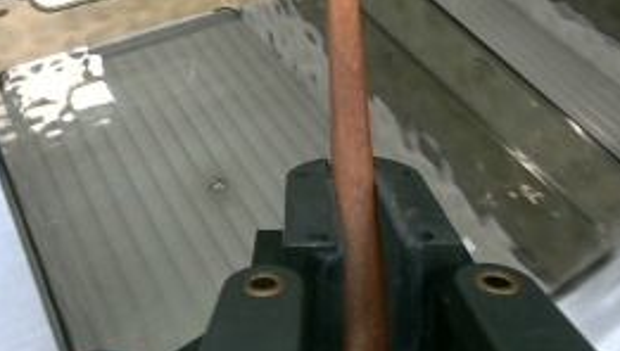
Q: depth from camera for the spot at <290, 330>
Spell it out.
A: sixty-two millimetres
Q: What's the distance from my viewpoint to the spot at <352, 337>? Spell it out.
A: eighty-five millimetres
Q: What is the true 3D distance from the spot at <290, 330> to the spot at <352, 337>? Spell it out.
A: twenty-five millimetres
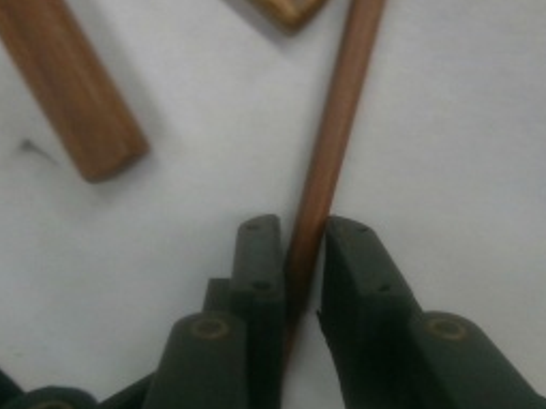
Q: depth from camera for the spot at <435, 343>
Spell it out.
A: sixty-two millimetres
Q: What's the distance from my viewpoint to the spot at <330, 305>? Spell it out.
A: eighty-six millimetres
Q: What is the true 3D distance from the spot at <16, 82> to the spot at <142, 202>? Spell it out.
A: thirty-eight millimetres
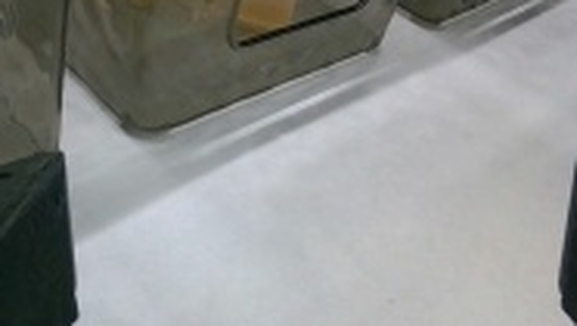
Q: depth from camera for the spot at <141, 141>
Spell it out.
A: two hundred forty-two millimetres
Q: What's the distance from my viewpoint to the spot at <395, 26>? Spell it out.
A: three hundred fifty-eight millimetres
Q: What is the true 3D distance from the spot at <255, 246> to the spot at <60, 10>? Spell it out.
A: ninety-six millimetres
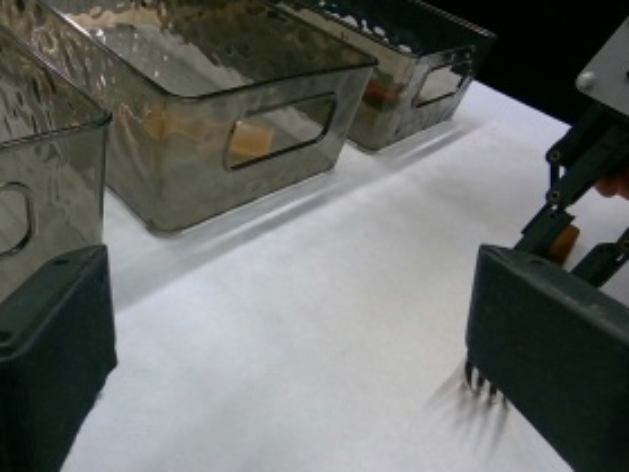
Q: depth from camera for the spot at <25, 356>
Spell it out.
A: sixty-one millimetres
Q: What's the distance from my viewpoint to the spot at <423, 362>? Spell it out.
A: two hundred twenty-nine millimetres
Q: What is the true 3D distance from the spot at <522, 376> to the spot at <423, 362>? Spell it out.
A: one hundred forty-three millimetres
